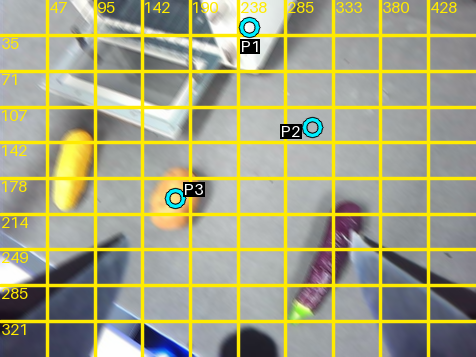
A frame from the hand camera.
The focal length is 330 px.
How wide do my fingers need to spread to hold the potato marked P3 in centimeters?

My estimate is 6.7 centimetres.

